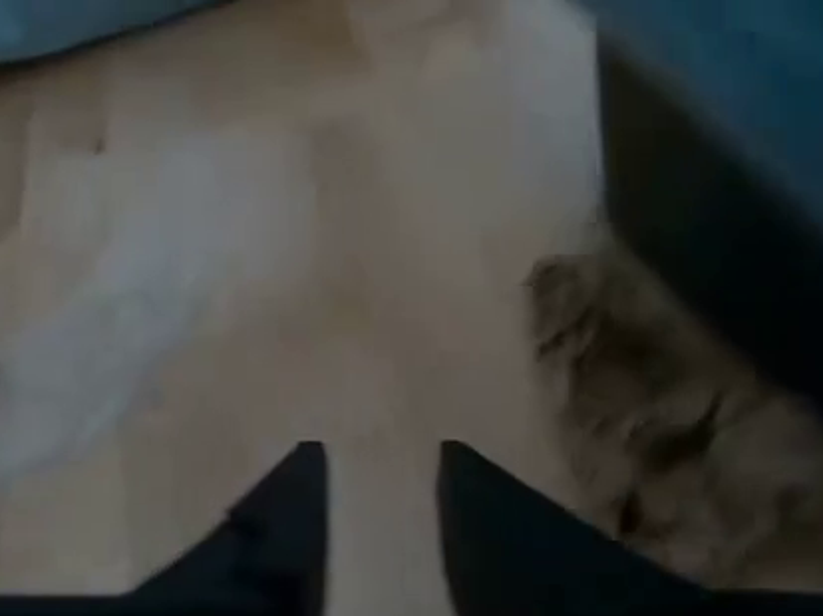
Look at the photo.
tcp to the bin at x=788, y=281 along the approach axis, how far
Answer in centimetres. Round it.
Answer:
~4cm
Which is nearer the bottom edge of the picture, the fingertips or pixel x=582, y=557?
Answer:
pixel x=582, y=557
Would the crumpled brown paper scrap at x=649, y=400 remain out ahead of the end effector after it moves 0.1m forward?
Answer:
no
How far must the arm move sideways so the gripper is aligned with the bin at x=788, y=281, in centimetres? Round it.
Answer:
right by 9cm
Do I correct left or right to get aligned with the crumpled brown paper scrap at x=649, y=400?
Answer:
right
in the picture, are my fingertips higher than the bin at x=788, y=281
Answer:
no
